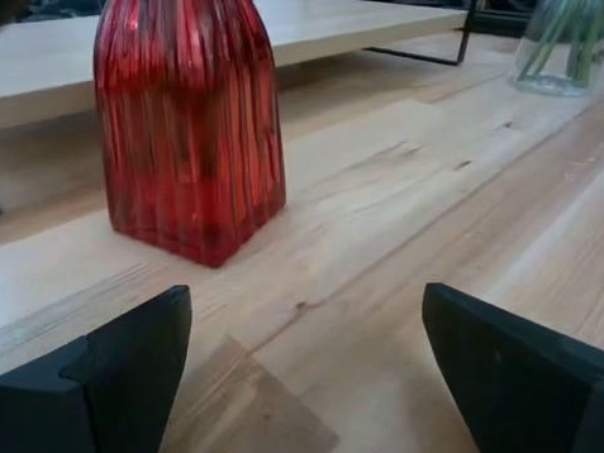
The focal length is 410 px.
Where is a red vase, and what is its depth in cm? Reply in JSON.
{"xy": [184, 51], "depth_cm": 11.5}
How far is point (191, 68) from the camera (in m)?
0.12
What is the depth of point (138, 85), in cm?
12.2
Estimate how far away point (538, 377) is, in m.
0.07
